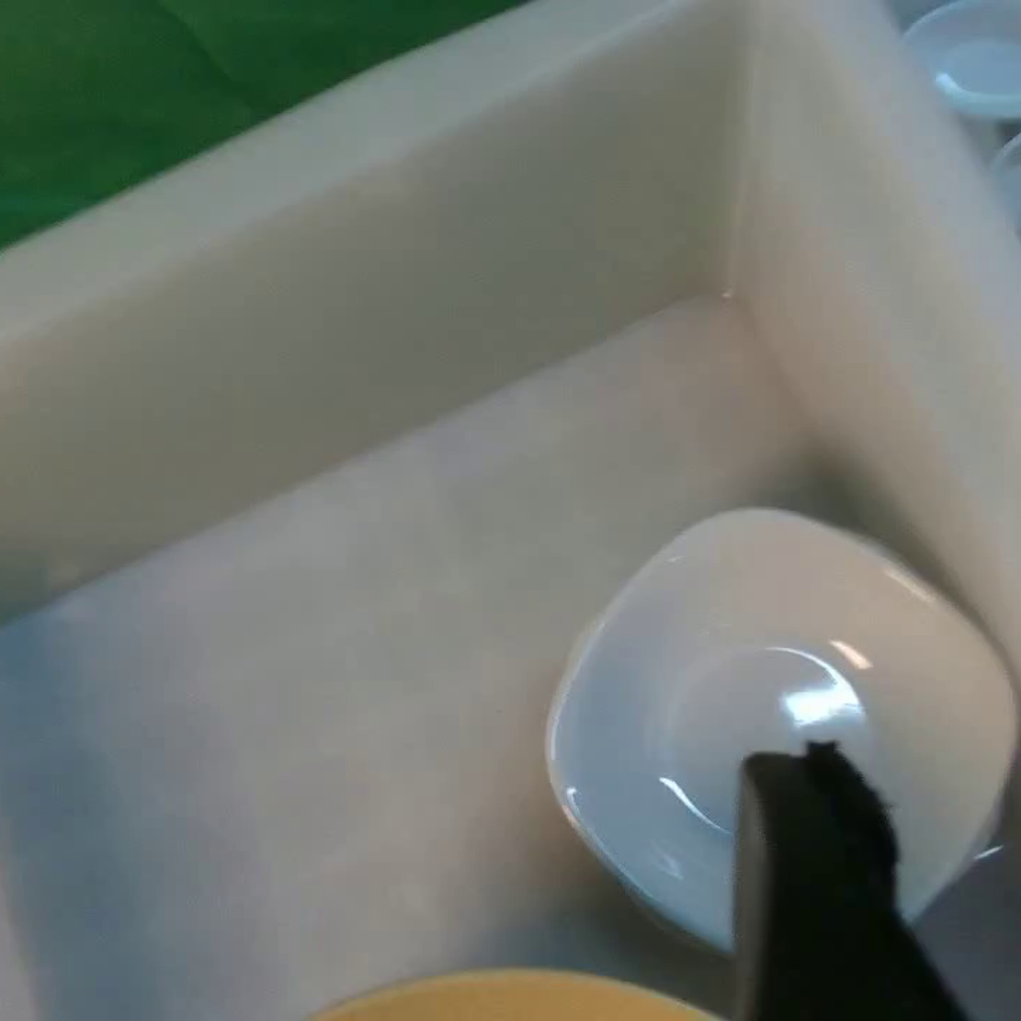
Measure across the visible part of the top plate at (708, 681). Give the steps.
Actual size ≈ 12.9 cm
Edge pixels: (633, 890), (934, 589)
Size in the image = √((934 − 633)² + (890 − 589)²) = 426 px
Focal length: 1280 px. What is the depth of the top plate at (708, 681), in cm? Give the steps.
Distance = focal length × actual size ÷ size in the image = 1280 × 12.9 ÷ 426 = 38.8 cm
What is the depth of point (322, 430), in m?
0.472
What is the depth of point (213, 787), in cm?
46.9
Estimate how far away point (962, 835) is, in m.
0.374
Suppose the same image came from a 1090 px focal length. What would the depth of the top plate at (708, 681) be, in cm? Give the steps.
Distance = focal length × actual size ÷ size in the image = 1090 × 12.9 ÷ 426 = 33.0 cm
